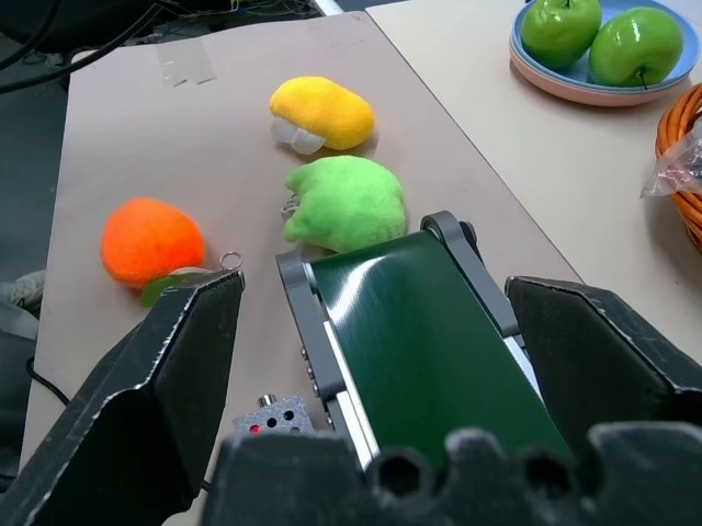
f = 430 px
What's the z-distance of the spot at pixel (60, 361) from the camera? Around 0.299 metres.
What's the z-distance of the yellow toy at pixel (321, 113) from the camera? Around 0.382 metres.
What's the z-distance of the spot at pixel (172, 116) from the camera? Around 0.456 metres.
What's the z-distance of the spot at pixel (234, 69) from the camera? Around 0.500 metres.
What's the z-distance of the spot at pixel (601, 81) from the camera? Around 0.427 metres.
